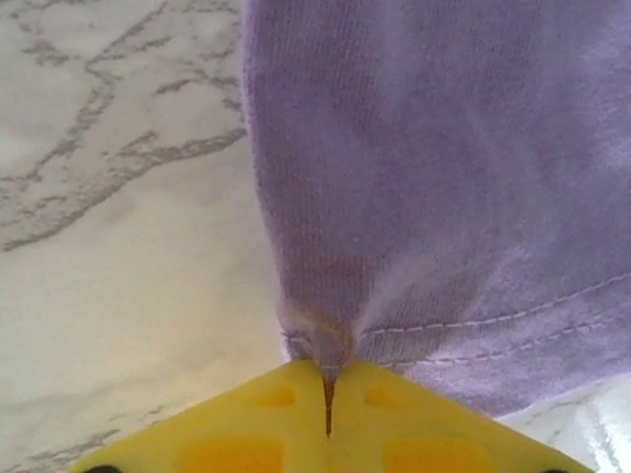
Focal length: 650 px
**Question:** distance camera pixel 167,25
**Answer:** 7.0 centimeters

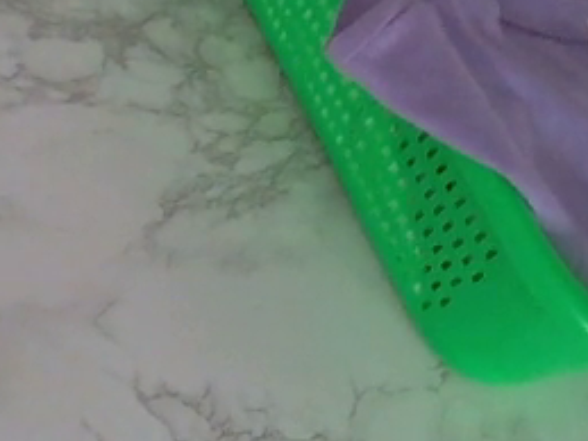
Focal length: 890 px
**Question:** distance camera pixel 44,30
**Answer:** 36.5 centimeters

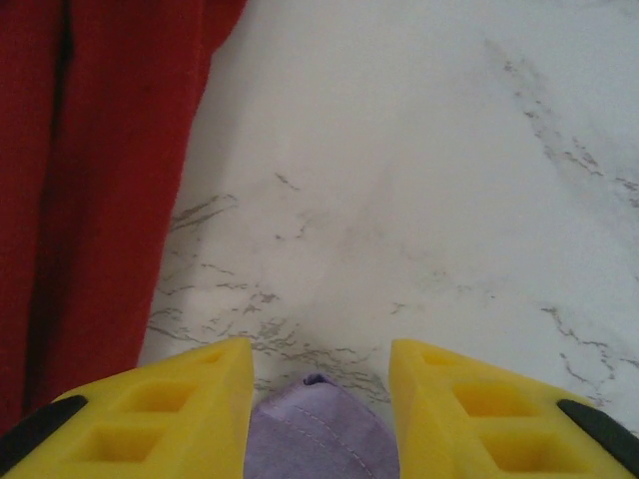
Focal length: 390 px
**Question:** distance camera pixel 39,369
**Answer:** 7.8 centimeters

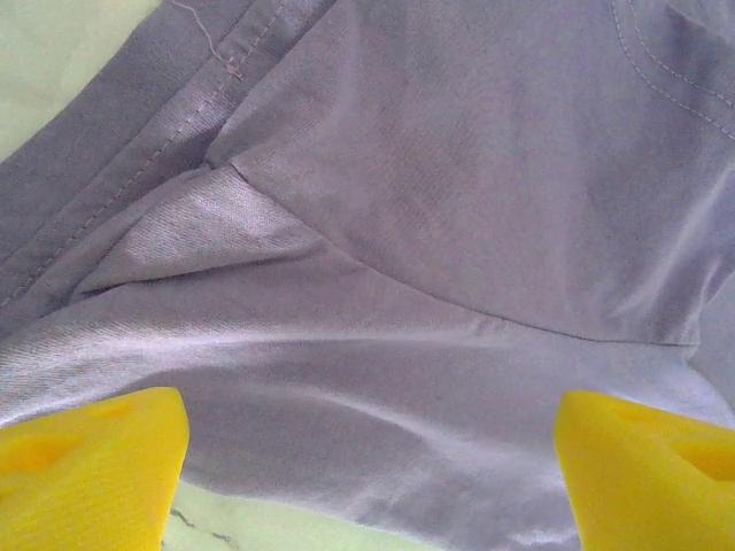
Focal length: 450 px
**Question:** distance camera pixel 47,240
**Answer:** 10.2 centimeters

